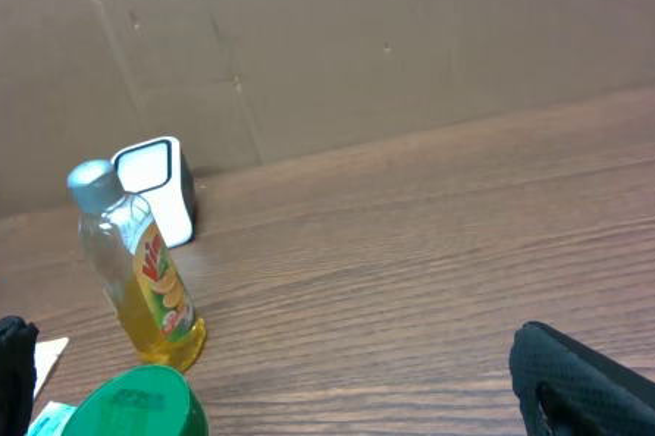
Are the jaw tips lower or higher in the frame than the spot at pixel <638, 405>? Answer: In the frame, the jaw tips appear higher than the spot at pixel <638, 405>.
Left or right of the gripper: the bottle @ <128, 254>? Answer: For the bottle @ <128, 254>, it's left.
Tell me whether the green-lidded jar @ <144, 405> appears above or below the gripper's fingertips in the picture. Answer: The green-lidded jar @ <144, 405> appears below the gripper's fingertips in the picture.
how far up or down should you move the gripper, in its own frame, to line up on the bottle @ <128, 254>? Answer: It's 11.1 cm down in the gripper's frame.
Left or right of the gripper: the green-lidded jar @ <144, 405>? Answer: For the green-lidded jar @ <144, 405>, it's left.
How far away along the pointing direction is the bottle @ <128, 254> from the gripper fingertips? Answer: The bottle @ <128, 254>: 19.1 cm.
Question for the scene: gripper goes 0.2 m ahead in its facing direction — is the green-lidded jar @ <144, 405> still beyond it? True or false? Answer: false
